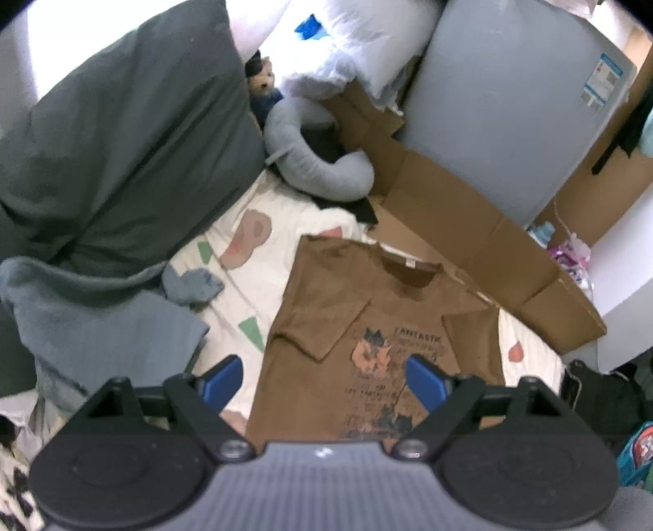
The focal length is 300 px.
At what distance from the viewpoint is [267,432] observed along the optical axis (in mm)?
439

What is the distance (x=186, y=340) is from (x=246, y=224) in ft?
0.925

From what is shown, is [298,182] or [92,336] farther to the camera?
[298,182]

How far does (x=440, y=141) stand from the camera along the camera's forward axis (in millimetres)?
630

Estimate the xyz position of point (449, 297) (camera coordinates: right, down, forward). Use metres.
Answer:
(0.293, 0.028, 0.680)

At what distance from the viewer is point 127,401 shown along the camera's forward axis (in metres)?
0.072

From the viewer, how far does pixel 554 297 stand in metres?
0.624

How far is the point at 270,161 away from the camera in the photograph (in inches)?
21.85

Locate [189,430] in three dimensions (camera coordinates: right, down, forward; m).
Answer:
(-0.036, 0.038, 0.066)

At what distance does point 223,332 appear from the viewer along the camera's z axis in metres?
0.507

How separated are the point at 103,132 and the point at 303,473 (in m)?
0.471

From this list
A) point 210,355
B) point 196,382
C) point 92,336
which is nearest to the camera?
point 196,382

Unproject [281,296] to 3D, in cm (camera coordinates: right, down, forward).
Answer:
(-8.6, 2.0, 56.9)

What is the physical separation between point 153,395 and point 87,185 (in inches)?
15.98

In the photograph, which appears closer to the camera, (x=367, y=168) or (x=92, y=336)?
(x=92, y=336)

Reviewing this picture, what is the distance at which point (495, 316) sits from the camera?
0.682 m

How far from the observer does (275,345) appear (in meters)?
0.520

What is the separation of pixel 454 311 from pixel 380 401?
0.959 ft

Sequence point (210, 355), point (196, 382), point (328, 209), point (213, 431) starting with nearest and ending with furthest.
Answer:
point (213, 431), point (196, 382), point (210, 355), point (328, 209)

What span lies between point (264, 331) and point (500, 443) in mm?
494

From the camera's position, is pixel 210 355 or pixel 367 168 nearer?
pixel 210 355

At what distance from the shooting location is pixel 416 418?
512mm

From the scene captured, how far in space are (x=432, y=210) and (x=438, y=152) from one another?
15.8cm
